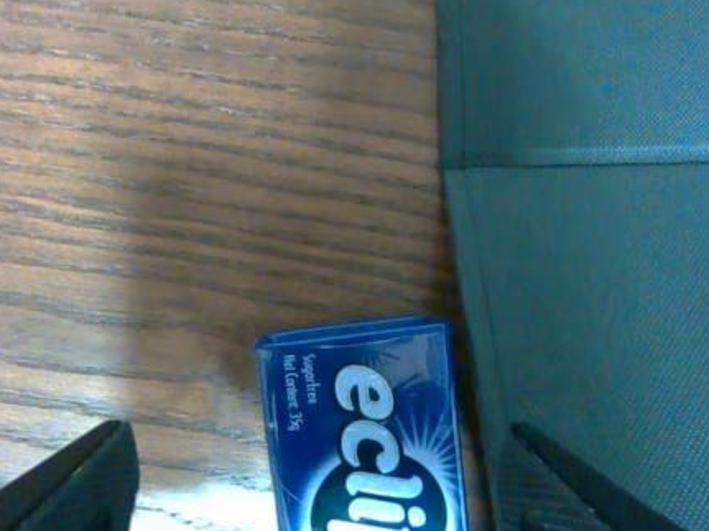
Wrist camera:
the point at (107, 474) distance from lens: 8.2 cm
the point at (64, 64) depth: 11.7 cm
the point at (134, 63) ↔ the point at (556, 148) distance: 10.1 cm
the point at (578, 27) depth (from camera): 13.0 cm
